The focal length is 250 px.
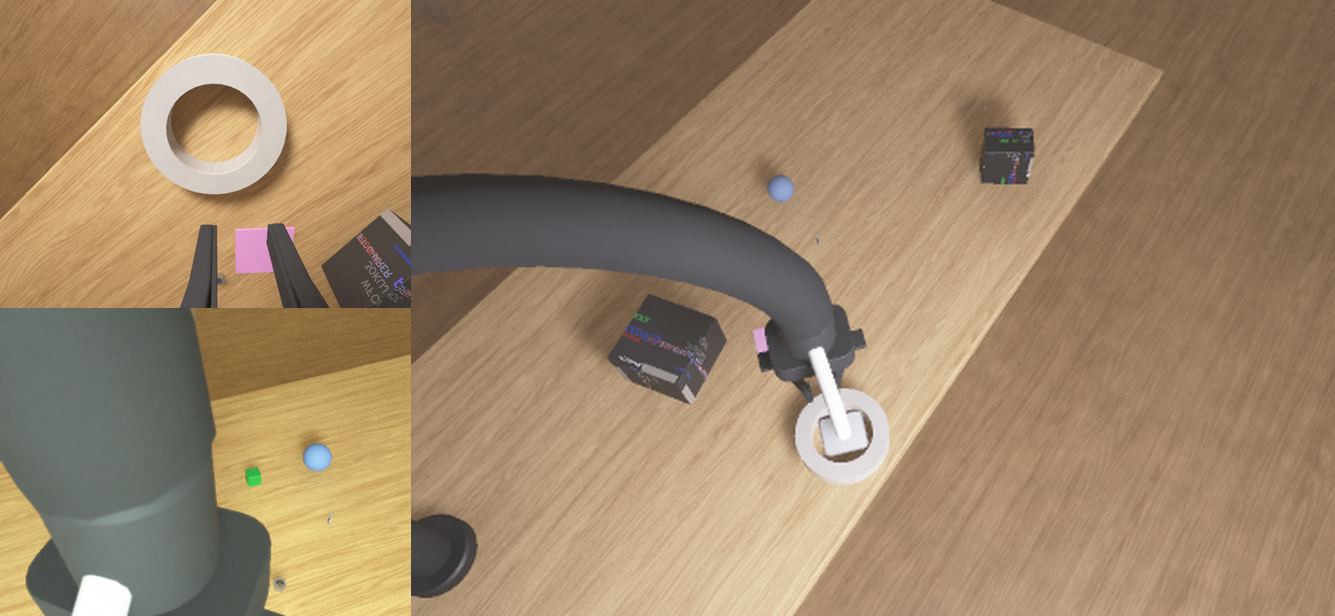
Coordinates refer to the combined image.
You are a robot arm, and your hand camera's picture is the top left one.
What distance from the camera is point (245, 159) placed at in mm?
217

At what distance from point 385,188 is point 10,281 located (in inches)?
16.75

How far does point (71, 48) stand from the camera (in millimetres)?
782

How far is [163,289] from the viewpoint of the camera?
0.311m

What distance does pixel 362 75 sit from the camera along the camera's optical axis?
20.0cm

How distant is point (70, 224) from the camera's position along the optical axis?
0.899ft

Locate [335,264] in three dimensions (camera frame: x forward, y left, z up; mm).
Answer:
(271, -145, -123)

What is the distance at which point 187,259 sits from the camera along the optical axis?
0.289 meters

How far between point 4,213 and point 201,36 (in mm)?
1186

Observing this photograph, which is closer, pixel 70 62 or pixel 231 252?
pixel 231 252

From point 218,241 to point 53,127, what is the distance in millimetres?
819

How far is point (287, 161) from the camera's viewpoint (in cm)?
23.5

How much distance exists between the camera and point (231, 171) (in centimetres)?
21.5

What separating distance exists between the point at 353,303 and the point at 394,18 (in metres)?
0.251

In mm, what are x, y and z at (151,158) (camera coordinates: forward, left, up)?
(213, 43, -4)

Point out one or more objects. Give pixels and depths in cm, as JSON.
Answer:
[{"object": "box", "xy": [400, 271], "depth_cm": 20.9}, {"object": "tile", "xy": [254, 250], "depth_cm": 27.8}, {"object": "nut", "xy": [222, 279], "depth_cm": 29.1}]
